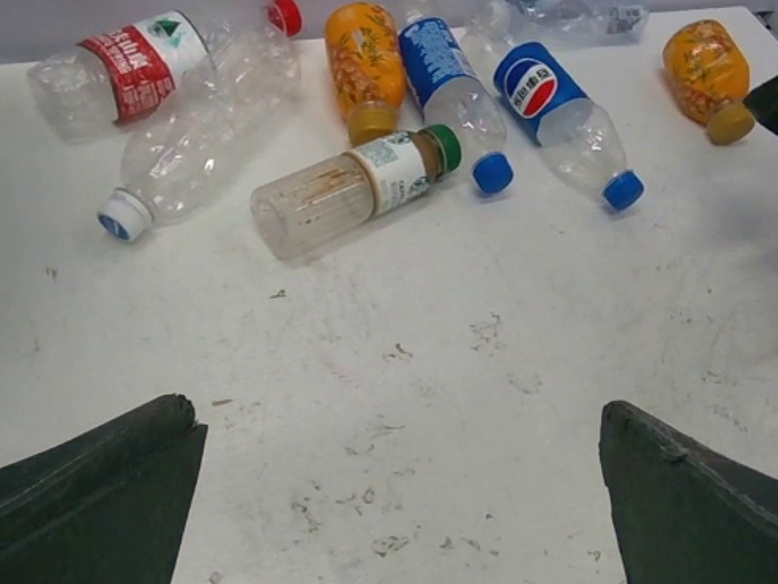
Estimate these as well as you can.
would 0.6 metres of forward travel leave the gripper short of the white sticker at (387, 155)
No.
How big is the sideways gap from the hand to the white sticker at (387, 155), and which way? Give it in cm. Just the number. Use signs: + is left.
2.3
